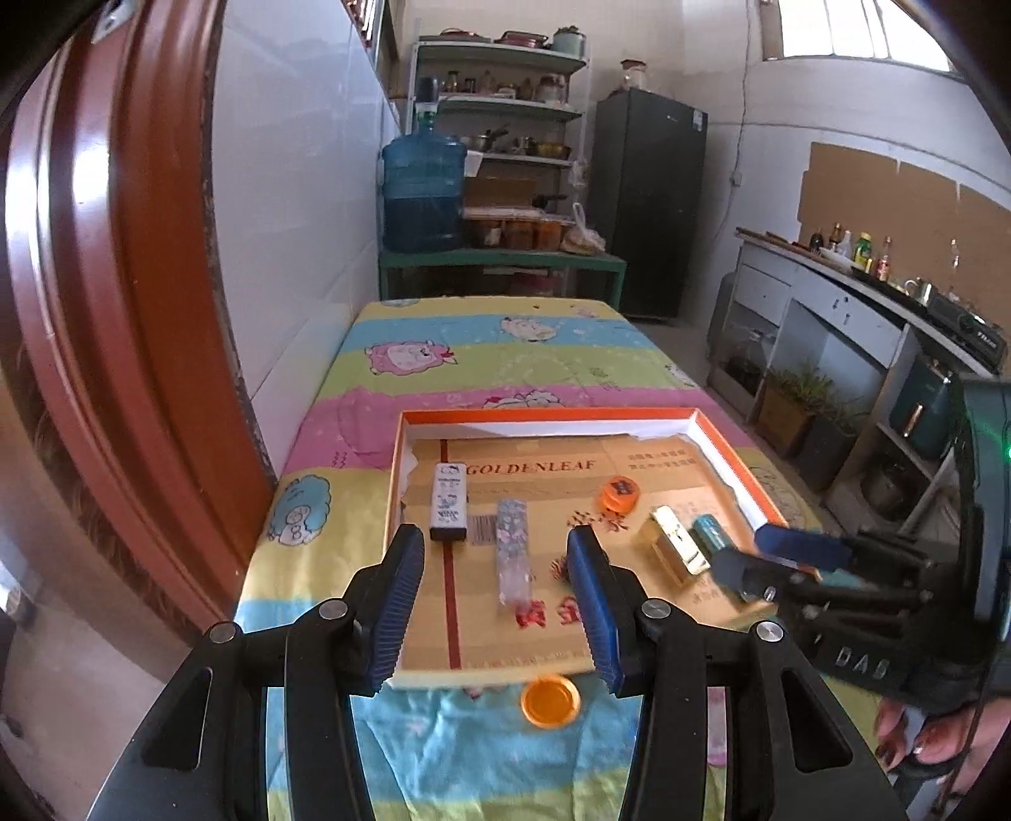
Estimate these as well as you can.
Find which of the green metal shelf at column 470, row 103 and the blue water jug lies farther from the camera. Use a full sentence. Checking the green metal shelf at column 470, row 103 against the blue water jug, the farther from the camera turns out to be the green metal shelf.
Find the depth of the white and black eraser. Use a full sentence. The white and black eraser appears at a camera distance of 0.269 meters.
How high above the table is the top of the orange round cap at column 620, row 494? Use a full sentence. Measured up from the table, the highest point of the orange round cap at column 620, row 494 is at 0.017 meters.
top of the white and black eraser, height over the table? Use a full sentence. The top of the white and black eraser is 0.023 meters above the table.
